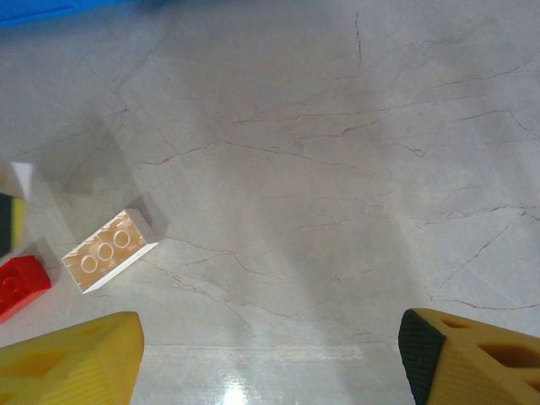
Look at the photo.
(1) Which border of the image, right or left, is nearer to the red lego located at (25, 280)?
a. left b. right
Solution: a.
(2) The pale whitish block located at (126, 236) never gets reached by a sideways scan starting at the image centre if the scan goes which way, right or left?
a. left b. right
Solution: b.
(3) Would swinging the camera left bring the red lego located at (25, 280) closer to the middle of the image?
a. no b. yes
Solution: b.
